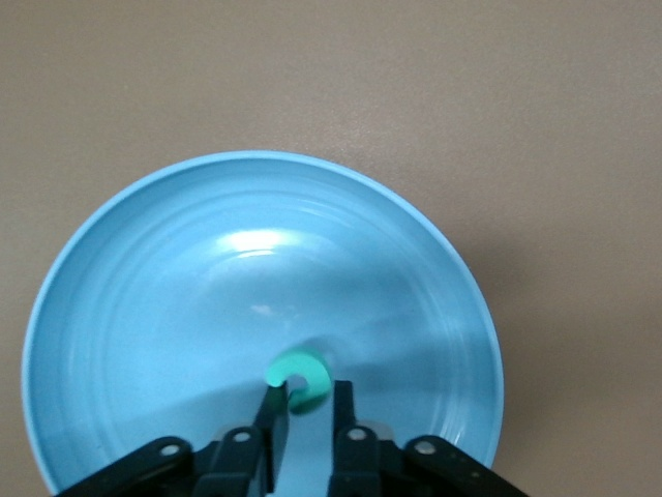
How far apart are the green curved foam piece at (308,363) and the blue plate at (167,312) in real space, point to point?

0.074 meters

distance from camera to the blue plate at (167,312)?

0.180 meters

